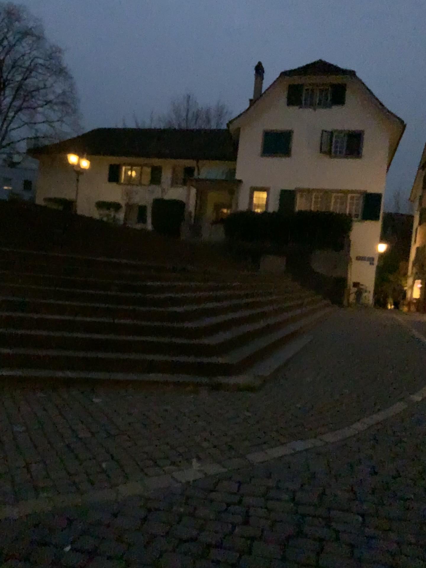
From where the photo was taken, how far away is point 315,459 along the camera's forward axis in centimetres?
343

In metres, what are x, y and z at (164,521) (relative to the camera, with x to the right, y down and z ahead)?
(-0.25, 1.28, 2.48)

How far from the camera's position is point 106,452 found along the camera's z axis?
10.7 ft

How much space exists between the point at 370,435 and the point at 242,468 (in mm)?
1474

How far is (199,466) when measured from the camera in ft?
10.4

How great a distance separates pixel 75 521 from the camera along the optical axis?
2.42 meters

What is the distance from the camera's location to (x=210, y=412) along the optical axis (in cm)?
422

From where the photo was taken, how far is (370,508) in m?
2.77

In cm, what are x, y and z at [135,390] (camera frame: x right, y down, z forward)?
(-75, 110, 462)

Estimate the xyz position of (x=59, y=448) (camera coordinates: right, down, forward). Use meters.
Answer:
(-1.04, 1.17, 3.25)

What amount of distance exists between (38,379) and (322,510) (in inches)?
118

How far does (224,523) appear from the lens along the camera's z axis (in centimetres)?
250

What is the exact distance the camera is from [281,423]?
13.5 ft

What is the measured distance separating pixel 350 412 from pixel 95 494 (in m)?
2.77

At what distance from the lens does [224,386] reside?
16.4ft
